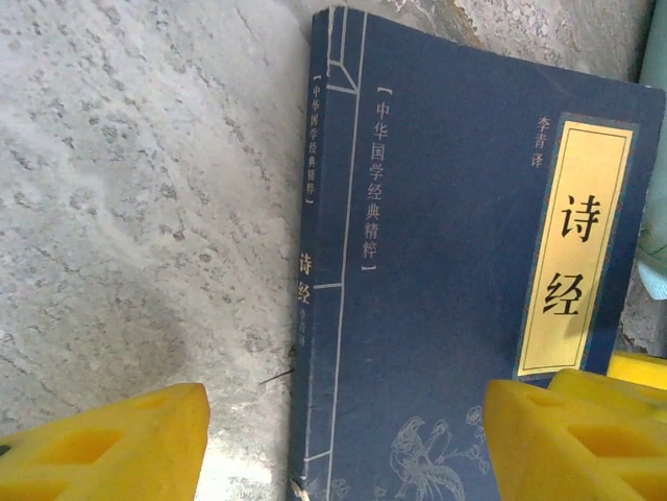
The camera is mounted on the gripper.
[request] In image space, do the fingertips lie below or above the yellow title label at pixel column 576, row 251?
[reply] Below
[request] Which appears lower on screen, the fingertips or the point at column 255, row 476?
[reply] The point at column 255, row 476
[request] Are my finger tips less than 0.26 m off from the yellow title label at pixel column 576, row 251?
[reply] Yes
